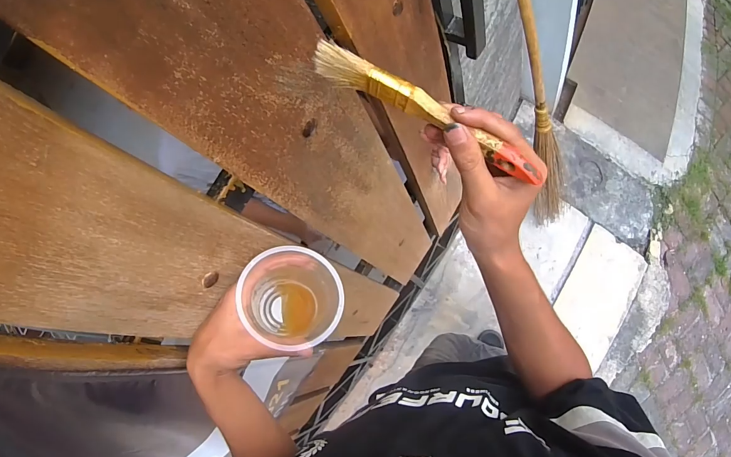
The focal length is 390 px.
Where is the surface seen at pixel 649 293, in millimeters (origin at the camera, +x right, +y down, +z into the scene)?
(1222, 284, 1300)

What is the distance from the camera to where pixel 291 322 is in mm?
396

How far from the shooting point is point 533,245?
1.386 m

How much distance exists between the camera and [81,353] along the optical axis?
241 millimetres

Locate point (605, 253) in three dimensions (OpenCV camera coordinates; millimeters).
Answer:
(987, 106, 1357)

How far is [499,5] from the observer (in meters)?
0.816

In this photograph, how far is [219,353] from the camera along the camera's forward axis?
326 millimetres

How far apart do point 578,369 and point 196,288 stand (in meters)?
0.390

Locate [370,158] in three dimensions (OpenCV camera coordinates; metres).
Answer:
(0.006, -0.088, 0.480)

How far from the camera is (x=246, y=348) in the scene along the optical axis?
328 millimetres

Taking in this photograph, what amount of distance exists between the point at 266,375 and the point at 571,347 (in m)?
0.458

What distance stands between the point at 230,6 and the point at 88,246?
18.1 centimetres

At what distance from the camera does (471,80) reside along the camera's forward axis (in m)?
0.827

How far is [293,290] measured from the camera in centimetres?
40.2

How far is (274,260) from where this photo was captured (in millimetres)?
343
